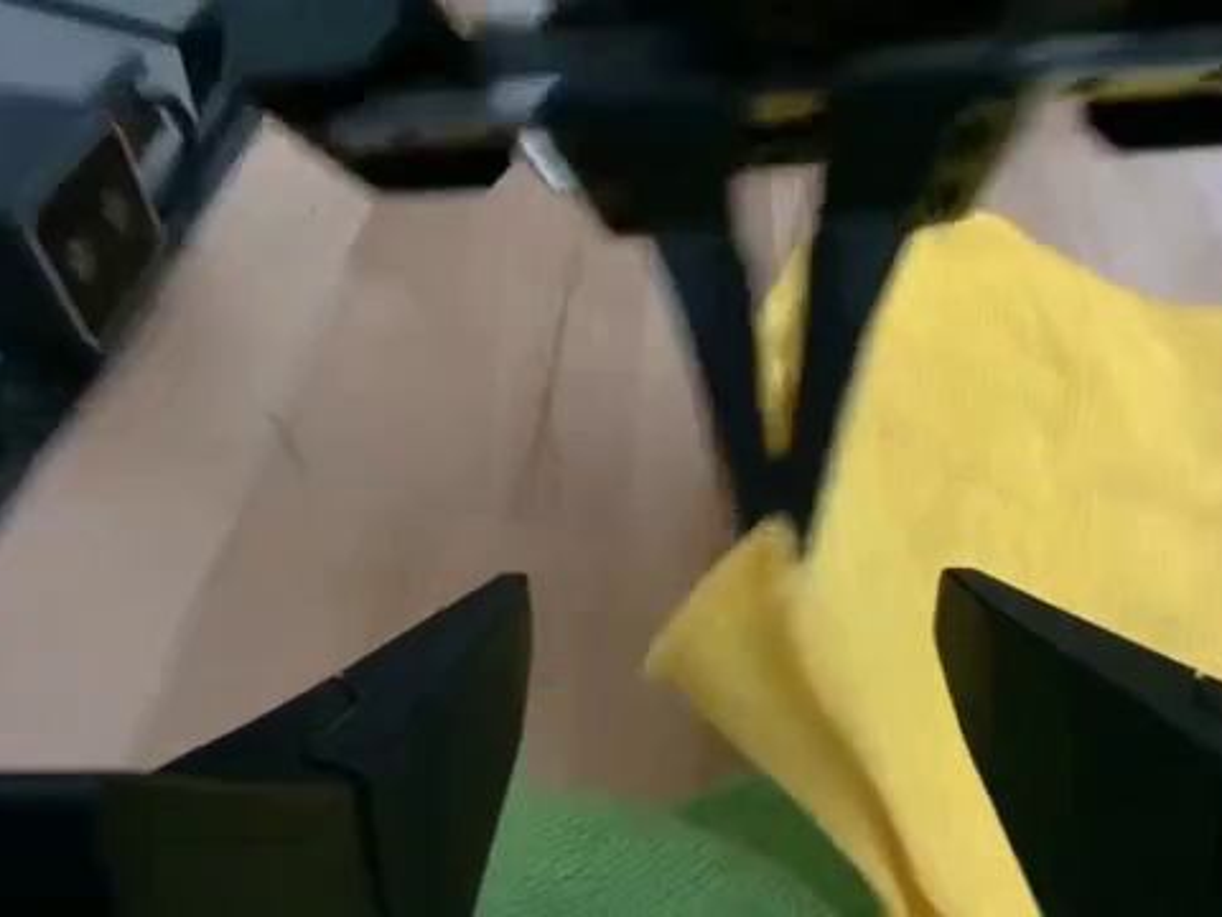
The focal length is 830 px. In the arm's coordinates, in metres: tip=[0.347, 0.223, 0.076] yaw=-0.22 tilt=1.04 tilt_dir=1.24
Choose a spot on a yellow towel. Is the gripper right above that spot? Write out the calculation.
Yellow towel: pixel (1083, 434)
Going straight down, the gripper lands at: (623, 792)
Offset right in the picture: about 0.156 m
Offset up in the picture: about 0.128 m
Picture right, in the arm's axes = (cos(yaw), sin(yaw)) = (cos(-0.22), sin(-0.22)) = (0.976, -0.218)
Picture up, in the arm's axes = (-sin(yaw), cos(yaw)) = (0.218, 0.976)
Move = offset right * picture right + offset up * picture up = 0.156 * (0.976, -0.218) + 0.128 * (0.218, 0.976) = (0.180, 0.091) m
Target = tip + move = (0.347, 0.223) + (0.180, 0.091) = (0.527, 0.314) m
Distance to move = sqrt(0.180^2 + 0.091^2) = 0.202 m
Lined up (within 0.02 m)? 0.202 >= 0.02, so no
